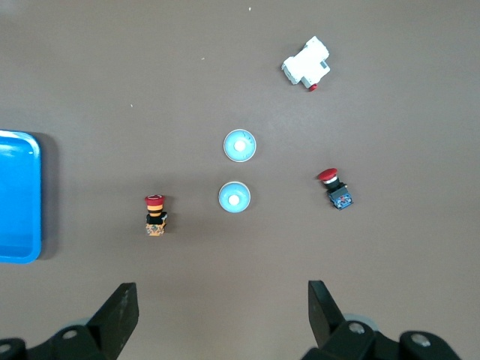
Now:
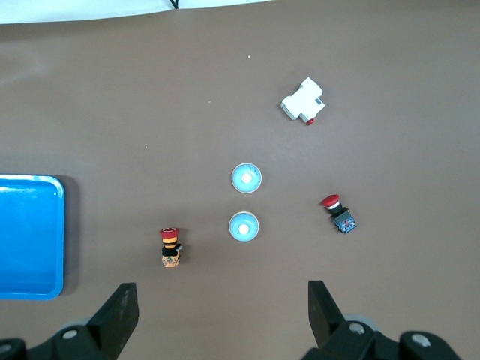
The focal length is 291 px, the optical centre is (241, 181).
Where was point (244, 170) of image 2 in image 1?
[237, 137]
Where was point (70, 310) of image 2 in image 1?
[49, 275]
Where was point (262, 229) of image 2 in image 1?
[254, 200]
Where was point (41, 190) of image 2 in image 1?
[15, 147]
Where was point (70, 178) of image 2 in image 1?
[47, 136]
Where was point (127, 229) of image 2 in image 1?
[109, 194]
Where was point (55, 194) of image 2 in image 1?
[31, 153]
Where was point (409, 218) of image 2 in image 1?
[408, 197]
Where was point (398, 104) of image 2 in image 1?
[410, 73]
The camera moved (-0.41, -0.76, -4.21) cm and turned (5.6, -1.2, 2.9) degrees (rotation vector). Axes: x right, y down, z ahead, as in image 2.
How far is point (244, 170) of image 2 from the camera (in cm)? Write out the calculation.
Same point in image 1: (237, 137)
Lens distortion: small
Corrected for the turn = (237, 137) rotated by (-5.6, 1.2, -2.9) degrees = (242, 166)
Parallax in y = 166 - 170 = -4 px, too small to triangulate
Estimated depth ≈ 61.2 cm
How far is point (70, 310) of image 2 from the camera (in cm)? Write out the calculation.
Same point in image 1: (49, 275)
Lens distortion: small
Corrected for the turn = (49, 275) rotated by (-5.6, 1.2, -2.9) degrees = (56, 316)
Parallax in x = 56 - 70 = -14 px
Pixels from centre = 56 - 241 = -185 px
Depth = (focal length * move right - pixels from centre * move ahead) / parallax = (291 * (-0.41) - (-185) * (-4.21)) / (-14) = (-119.31 - 778.85) / (-14) = -898.16 / (-14) = 64.2 cm
